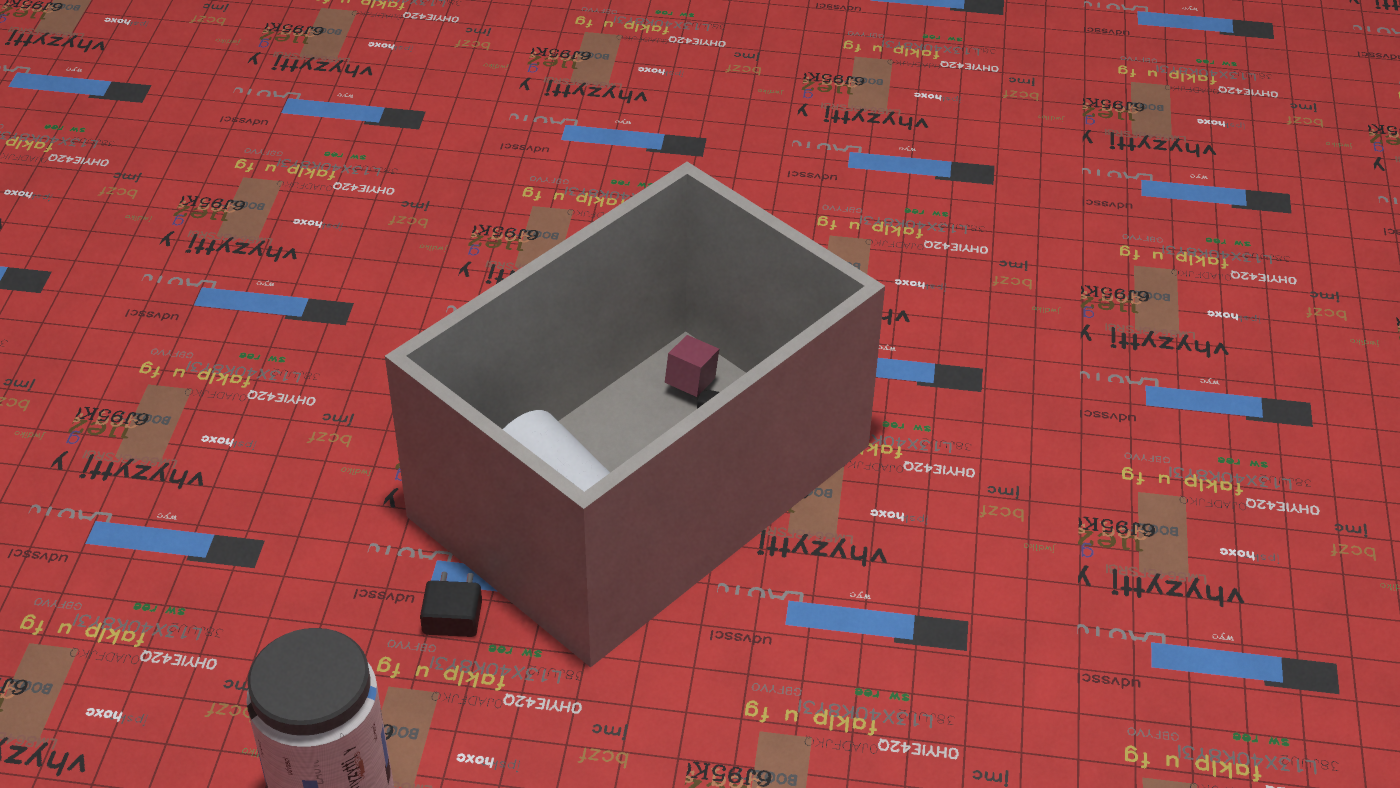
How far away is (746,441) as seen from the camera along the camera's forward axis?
4.727ft

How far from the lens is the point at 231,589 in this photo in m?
1.49

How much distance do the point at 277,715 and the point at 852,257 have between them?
712mm

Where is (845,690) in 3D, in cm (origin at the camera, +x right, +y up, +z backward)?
(10.2, -20.8, -143.3)

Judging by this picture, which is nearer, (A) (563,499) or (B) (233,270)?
(A) (563,499)

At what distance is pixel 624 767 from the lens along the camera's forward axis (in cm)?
138.6

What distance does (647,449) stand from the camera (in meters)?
1.36

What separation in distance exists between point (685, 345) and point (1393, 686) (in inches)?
22.90

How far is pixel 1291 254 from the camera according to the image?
69.29 inches

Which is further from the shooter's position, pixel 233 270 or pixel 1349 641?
pixel 233 270

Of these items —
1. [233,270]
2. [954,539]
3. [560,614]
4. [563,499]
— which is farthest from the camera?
[233,270]

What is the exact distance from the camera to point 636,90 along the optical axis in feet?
6.27

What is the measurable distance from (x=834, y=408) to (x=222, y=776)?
508mm

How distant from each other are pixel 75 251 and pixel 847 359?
2.281 ft

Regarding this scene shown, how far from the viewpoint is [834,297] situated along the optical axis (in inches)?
59.38

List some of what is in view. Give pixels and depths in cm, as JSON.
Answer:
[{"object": "jar", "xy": [317, 713], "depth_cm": 124.2}, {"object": "block", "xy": [691, 365], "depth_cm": 159.4}]

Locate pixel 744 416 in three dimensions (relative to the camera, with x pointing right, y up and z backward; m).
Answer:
(0.031, -0.016, -1.419)

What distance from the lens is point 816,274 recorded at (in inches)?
59.42
